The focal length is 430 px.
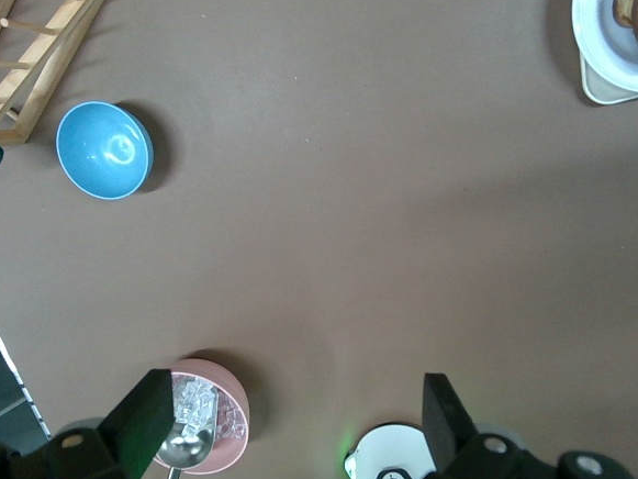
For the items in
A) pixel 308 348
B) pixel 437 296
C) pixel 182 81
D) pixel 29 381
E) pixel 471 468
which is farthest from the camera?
pixel 29 381

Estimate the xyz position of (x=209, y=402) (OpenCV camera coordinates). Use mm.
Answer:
(-179, 266, 697)

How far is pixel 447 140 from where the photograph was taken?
58.8 cm

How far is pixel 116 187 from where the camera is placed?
0.629 metres

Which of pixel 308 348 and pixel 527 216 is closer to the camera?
pixel 527 216

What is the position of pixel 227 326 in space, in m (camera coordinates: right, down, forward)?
(-0.152, 0.146, 0.716)

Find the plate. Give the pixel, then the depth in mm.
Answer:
(601,22), 505 mm

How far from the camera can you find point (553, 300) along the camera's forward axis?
2.099ft

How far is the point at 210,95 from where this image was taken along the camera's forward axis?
23.83 inches

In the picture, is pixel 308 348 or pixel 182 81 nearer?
pixel 182 81

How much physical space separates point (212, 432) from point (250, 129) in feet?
1.590

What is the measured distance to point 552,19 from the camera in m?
0.531

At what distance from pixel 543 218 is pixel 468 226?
0.106 m

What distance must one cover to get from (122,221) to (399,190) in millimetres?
436

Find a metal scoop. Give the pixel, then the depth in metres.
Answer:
[187, 445], 0.688 metres

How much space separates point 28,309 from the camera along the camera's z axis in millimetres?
750

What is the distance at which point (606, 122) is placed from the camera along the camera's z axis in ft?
1.834

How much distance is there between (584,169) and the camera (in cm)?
57.9

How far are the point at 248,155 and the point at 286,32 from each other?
6.91 inches
